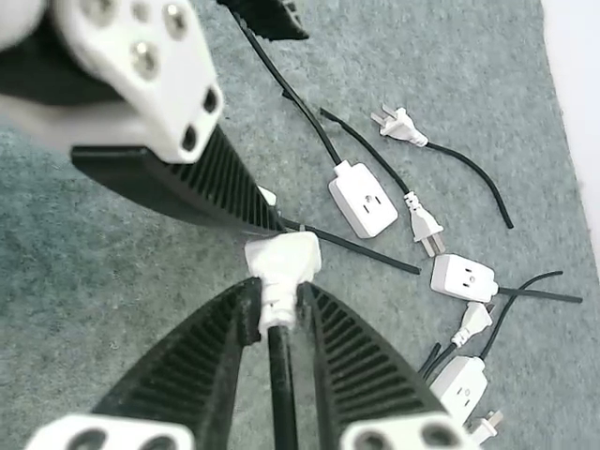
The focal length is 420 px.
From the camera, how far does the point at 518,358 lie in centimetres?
37.3

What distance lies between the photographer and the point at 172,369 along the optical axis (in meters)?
0.09

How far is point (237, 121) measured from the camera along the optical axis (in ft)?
0.96

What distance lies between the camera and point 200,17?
0.29 metres

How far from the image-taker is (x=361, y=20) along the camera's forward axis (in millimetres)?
343

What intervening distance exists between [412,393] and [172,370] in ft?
0.16

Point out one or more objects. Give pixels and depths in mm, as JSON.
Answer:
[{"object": "white two-prong plug", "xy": [282, 265], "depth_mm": 129}]

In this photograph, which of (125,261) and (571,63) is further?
(571,63)

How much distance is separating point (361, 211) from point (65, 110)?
0.767 feet

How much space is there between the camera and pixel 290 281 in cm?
12.6

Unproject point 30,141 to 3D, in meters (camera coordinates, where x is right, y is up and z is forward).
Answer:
(-0.158, 0.048, 0.240)

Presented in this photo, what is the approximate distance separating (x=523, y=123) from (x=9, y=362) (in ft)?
1.46

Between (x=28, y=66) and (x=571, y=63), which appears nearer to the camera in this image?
(x=28, y=66)

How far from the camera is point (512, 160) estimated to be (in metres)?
0.40

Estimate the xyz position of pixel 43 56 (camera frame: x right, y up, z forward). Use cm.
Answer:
(-4.0, 2.5, 6.3)

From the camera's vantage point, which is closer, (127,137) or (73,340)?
(127,137)

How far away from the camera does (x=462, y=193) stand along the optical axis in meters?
0.37

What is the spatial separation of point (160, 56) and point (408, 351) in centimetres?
30.3
